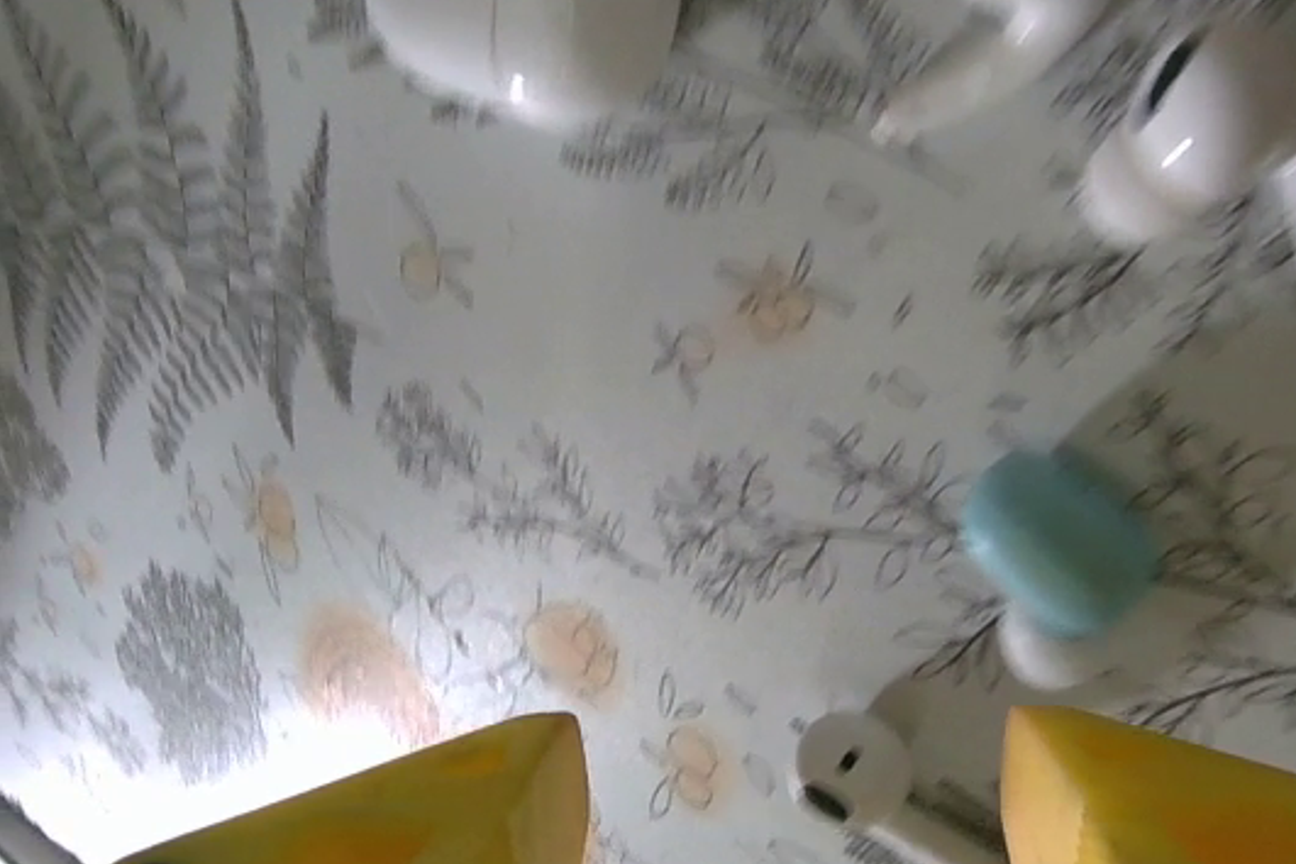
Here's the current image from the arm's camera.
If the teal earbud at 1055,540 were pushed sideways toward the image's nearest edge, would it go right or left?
Right
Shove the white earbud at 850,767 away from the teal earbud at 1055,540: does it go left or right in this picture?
Left
